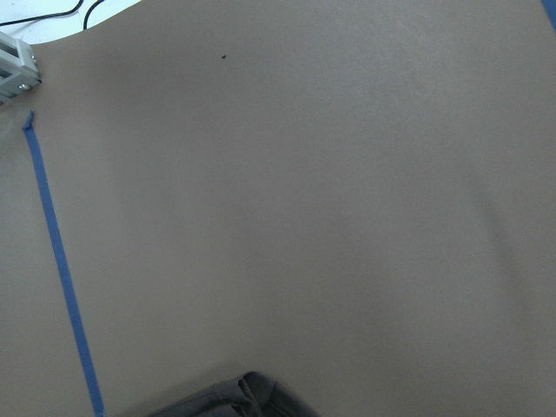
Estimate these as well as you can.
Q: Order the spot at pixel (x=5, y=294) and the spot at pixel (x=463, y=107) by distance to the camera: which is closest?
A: Between the spot at pixel (x=5, y=294) and the spot at pixel (x=463, y=107), the one that comes first in depth is the spot at pixel (x=463, y=107).
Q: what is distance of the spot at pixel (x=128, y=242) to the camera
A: In camera coordinates, the spot at pixel (x=128, y=242) has a depth of 321 millimetres.
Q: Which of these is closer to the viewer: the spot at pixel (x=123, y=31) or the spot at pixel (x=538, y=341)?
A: In the depth comparison of the spot at pixel (x=123, y=31) and the spot at pixel (x=538, y=341), the closer one is the spot at pixel (x=538, y=341).
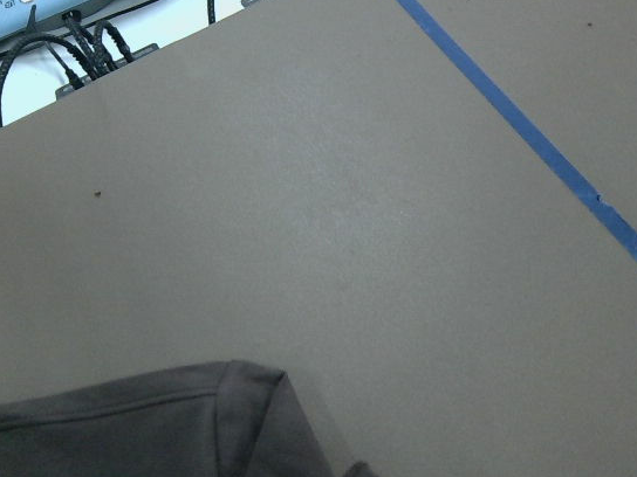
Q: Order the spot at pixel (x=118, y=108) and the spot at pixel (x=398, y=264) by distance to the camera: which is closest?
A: Between the spot at pixel (x=118, y=108) and the spot at pixel (x=398, y=264), the one that comes first in depth is the spot at pixel (x=398, y=264).
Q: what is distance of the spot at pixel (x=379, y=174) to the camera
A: In camera coordinates, the spot at pixel (x=379, y=174) has a depth of 282 millimetres.
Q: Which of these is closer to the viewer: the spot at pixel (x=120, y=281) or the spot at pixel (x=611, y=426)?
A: In the depth comparison of the spot at pixel (x=120, y=281) and the spot at pixel (x=611, y=426), the closer one is the spot at pixel (x=611, y=426).
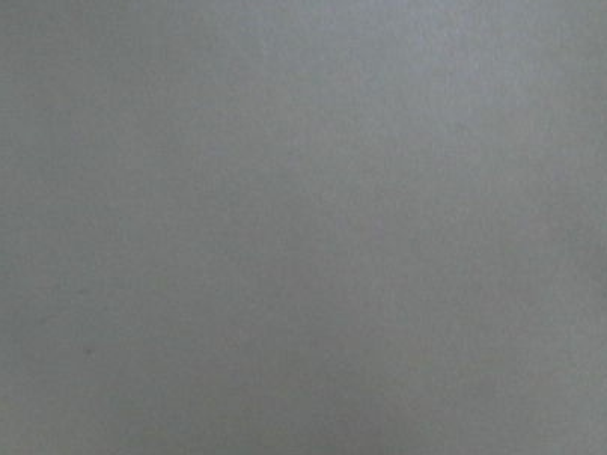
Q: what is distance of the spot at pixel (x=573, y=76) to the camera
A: In camera coordinates, the spot at pixel (x=573, y=76) has a depth of 236 millimetres.
